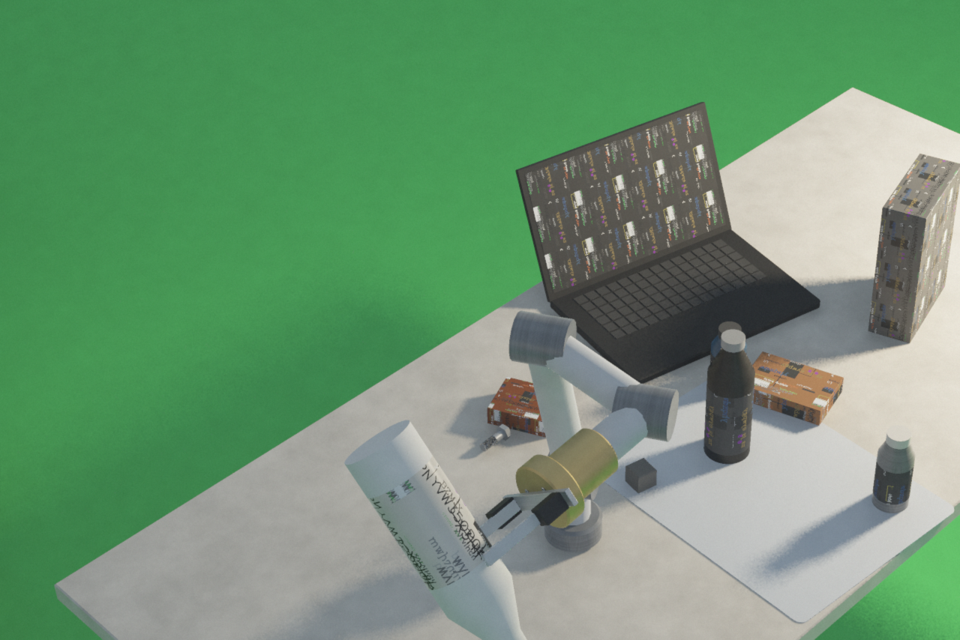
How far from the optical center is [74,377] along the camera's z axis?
411.0cm

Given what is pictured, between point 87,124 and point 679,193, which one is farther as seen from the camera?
point 87,124

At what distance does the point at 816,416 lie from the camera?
2.497 metres

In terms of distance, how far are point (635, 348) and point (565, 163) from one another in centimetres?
28.6

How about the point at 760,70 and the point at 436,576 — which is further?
the point at 760,70

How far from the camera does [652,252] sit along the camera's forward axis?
2787 mm

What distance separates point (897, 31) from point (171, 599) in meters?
3.423

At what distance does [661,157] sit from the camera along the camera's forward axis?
2.769 metres

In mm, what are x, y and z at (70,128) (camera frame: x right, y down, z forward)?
(-1064, -498, 4916)

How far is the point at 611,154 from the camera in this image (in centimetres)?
272.9

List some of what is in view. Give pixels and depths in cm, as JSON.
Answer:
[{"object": "laptop", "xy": [650, 246], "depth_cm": 278.4}, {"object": "block", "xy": [640, 475], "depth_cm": 239.9}]

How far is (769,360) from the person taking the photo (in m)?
2.575

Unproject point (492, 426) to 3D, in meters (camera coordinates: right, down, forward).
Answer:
(0.017, 0.143, 2.529)

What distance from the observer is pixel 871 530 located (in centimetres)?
234.7

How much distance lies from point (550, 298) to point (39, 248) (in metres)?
2.119

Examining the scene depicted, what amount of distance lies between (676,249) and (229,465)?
139.1cm

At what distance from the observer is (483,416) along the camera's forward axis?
254.6cm

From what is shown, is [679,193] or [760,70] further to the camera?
[760,70]
